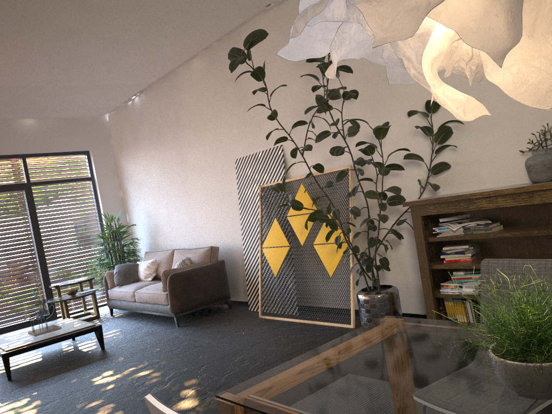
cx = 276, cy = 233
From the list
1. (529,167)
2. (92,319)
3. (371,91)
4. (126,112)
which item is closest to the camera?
(529,167)

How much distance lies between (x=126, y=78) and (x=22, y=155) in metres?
2.84

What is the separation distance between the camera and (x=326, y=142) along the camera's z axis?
16.9 feet

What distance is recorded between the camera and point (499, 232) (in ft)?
11.8

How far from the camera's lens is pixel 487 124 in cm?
384

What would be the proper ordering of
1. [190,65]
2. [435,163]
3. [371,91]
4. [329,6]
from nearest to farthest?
1. [329,6]
2. [435,163]
3. [371,91]
4. [190,65]

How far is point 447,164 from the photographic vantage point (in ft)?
13.5

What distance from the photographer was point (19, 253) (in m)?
8.13

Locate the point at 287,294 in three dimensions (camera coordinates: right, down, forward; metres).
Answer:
(0.14, 0.74, 5.76)

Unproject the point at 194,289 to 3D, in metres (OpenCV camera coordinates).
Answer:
(-1.07, 0.73, 6.24)

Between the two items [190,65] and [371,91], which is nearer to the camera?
[371,91]

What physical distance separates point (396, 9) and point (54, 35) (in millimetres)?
4871

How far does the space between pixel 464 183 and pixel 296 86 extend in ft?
7.33

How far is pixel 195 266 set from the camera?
6.47 m

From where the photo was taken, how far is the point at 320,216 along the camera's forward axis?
4633mm

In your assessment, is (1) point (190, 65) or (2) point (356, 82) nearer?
(2) point (356, 82)

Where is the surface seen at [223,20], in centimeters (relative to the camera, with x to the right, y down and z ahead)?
(-58, -234, 525)

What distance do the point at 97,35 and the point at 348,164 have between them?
9.83 ft

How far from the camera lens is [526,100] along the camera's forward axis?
3.74 feet

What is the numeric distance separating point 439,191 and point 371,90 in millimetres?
1188

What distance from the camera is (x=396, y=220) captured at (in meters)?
4.31

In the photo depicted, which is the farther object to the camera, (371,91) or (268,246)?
(268,246)

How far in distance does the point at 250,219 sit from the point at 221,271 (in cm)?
88
